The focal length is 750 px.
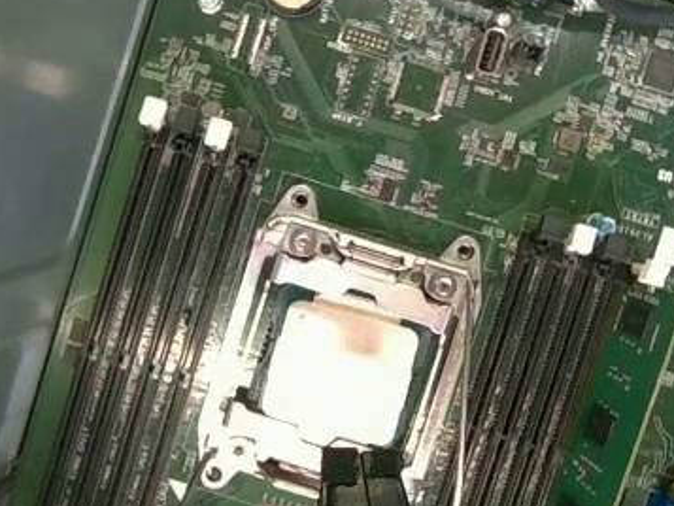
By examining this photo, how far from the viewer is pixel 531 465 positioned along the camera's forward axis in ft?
0.817

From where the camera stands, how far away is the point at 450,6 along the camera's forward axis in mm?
236

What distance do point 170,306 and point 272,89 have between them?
3.03 inches

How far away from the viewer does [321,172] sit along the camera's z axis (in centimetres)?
24.0

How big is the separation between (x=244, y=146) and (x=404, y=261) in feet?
0.204

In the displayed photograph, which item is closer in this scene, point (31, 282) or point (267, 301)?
point (31, 282)

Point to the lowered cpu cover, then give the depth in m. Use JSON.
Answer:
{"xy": [361, 267], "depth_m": 0.239}

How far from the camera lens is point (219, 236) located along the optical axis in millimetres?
238

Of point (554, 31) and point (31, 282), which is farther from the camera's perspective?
point (554, 31)

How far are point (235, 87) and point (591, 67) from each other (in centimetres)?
11.5

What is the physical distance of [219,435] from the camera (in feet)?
0.807

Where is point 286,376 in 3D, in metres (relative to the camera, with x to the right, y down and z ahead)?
(-0.016, 0.038, 0.238)

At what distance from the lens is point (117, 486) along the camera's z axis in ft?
0.809

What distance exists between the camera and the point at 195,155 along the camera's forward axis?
0.235m

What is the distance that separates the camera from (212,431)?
246 mm

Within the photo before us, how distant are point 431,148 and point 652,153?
0.072 meters

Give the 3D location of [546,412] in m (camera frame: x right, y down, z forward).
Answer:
(0.067, 0.051, 0.247)
